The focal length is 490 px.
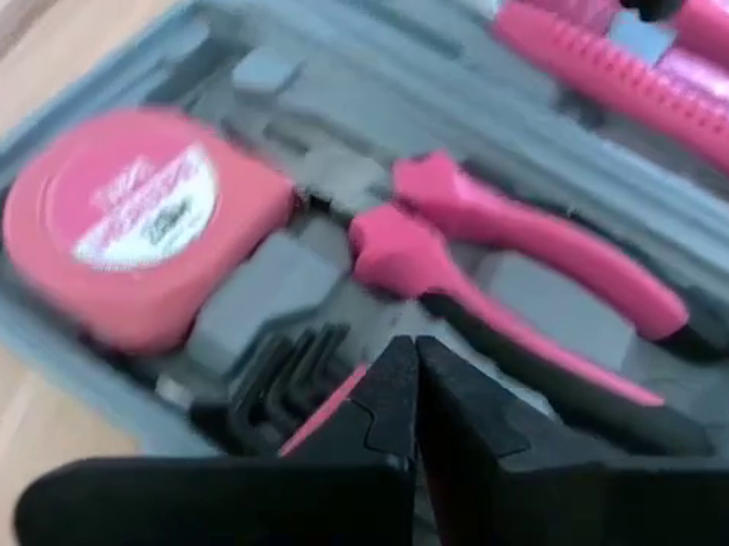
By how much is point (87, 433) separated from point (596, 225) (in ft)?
0.549

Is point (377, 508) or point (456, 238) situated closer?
point (377, 508)

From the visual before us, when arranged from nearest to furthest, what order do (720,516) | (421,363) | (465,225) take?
(720,516), (421,363), (465,225)

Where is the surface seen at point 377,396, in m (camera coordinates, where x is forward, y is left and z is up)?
(0.075, -0.002, -0.019)

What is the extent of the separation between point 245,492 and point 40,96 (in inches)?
7.05

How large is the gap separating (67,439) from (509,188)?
15.6 cm

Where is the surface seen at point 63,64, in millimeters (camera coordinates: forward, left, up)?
(170, 105, 73)

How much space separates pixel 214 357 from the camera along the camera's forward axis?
13.4cm

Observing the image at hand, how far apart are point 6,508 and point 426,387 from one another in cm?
10.5

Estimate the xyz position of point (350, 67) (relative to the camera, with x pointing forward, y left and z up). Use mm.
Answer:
(184, 5, 77)

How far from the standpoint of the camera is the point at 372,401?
0.073m

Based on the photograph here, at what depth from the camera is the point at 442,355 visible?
9.4 centimetres

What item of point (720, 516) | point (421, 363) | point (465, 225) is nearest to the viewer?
point (720, 516)

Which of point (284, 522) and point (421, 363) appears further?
point (421, 363)

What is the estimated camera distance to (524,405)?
73 mm

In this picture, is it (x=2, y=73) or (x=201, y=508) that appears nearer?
(x=201, y=508)

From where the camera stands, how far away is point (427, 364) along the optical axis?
8.9cm

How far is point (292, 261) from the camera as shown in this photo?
14.6cm

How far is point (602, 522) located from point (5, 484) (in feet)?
0.441

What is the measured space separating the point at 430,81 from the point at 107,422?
154 millimetres

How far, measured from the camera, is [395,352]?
0.097 m

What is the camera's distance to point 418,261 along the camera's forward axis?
147 mm

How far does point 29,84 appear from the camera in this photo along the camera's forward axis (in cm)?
16.4
